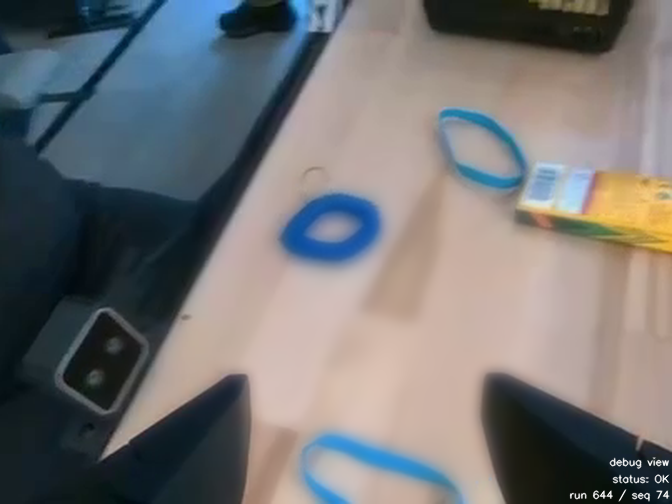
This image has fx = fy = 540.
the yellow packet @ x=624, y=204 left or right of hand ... right
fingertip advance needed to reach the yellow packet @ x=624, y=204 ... 17.6 cm
